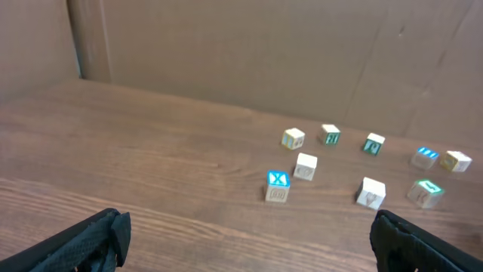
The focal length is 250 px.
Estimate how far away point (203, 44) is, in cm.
59.2
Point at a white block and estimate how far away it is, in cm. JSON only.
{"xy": [371, 193], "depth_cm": 34.8}
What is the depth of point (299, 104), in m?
0.612
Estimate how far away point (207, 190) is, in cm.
35.2
